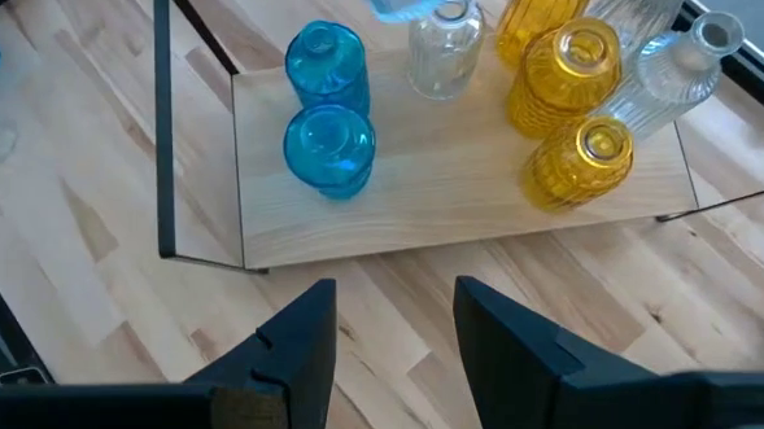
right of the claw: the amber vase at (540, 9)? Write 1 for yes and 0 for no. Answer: 1
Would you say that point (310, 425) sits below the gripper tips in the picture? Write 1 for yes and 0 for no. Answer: 1
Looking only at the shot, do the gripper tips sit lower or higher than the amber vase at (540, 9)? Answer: lower
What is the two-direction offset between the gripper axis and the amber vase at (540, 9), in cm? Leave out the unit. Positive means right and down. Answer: [13.3, -9.8]
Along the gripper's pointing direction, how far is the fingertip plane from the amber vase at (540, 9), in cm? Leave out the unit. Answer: 27.3
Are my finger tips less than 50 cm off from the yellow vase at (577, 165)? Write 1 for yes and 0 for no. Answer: 1
